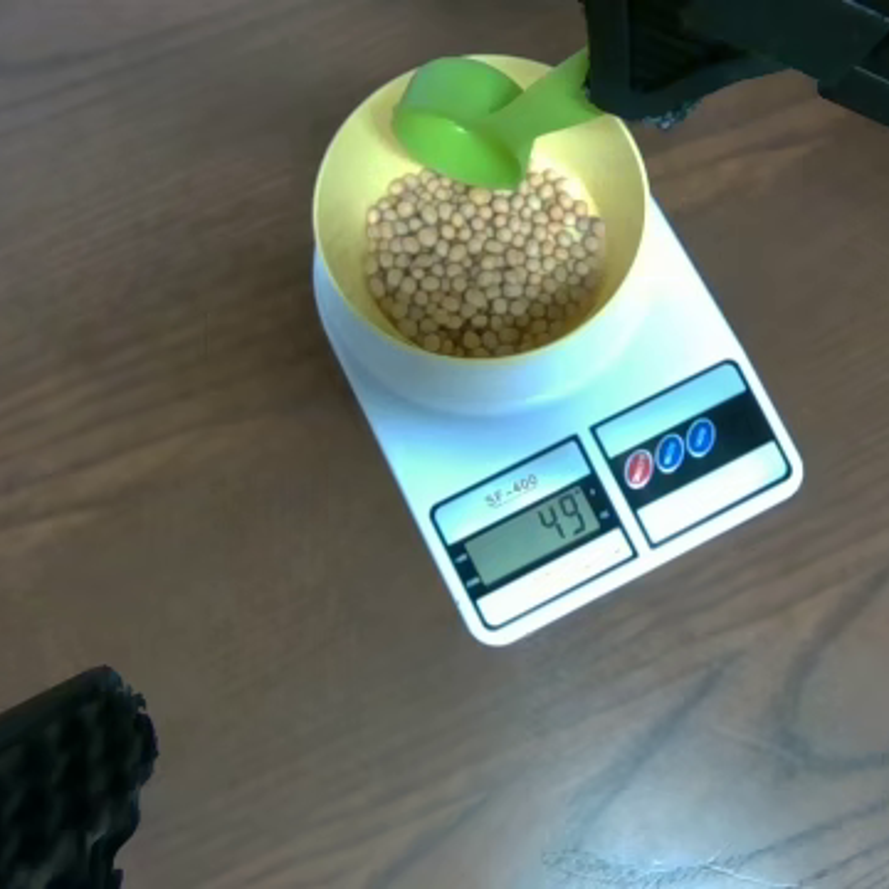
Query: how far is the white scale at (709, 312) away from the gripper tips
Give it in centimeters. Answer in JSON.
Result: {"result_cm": 26.9}
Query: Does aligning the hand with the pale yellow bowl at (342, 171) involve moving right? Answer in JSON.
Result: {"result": false}
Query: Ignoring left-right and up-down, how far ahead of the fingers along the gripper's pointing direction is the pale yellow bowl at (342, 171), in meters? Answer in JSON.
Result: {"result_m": 0.240}
